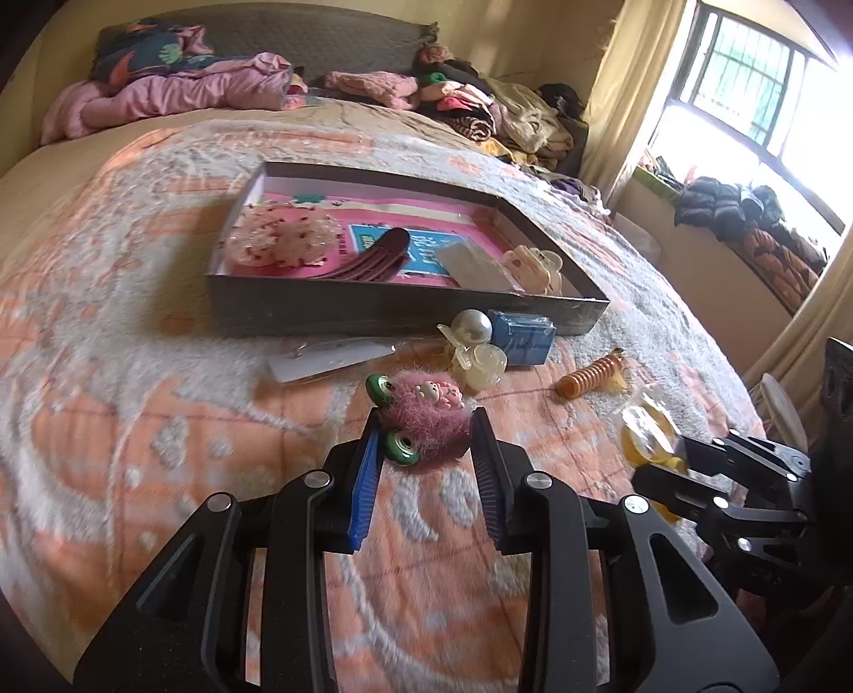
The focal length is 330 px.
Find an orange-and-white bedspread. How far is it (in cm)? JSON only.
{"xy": [152, 381], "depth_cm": 12.3}
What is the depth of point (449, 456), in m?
0.111
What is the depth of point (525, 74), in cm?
163.2
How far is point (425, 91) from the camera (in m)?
1.365
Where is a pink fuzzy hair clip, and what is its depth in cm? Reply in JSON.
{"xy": [425, 415], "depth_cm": 10.5}
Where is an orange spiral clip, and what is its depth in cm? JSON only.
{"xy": [587, 378], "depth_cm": 21.5}
